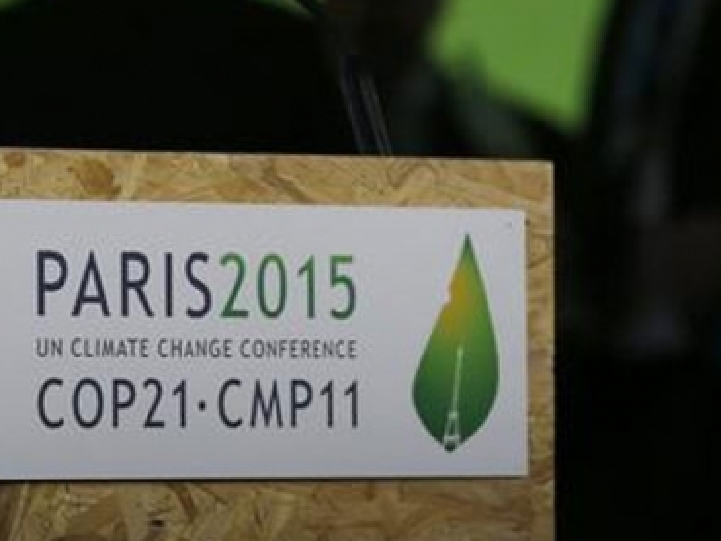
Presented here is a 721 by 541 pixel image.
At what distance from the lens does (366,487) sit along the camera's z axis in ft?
15.0

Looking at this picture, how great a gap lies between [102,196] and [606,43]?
4924 mm

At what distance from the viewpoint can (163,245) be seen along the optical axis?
4.46 metres

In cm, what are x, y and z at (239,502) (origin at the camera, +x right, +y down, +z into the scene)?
(-7, 13, 450)

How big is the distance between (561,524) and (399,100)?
0.98 metres

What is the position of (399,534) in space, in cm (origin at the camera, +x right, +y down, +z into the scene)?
(2, 15, 459)

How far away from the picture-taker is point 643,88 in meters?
9.10

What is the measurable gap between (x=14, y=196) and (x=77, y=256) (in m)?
0.06

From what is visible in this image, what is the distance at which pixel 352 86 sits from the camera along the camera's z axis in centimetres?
510

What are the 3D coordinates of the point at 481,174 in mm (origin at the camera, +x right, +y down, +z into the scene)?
(72, -57, 4675)

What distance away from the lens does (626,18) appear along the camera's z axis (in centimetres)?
921

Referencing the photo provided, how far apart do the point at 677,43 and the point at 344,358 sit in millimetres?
4456

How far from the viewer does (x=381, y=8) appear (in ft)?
34.0

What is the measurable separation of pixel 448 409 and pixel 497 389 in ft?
0.14

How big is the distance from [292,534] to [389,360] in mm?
126

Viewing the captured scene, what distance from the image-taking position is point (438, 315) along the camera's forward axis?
4.61 metres

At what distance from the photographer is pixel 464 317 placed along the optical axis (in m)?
4.63

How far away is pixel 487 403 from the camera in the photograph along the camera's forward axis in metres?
4.65
